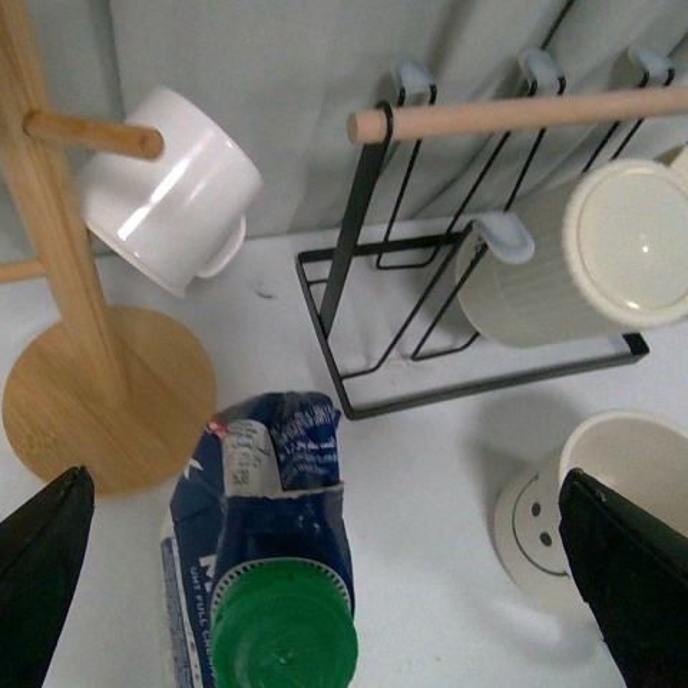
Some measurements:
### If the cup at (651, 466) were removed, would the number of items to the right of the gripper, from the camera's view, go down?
yes

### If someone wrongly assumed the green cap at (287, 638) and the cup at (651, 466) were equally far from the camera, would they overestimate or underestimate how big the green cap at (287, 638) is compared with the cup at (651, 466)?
overestimate

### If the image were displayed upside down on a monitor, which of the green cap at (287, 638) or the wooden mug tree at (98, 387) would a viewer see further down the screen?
the wooden mug tree

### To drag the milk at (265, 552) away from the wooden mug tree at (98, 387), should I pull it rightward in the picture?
yes

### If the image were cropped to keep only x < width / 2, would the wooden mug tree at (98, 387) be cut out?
no

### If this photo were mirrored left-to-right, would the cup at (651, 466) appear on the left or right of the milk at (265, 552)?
left

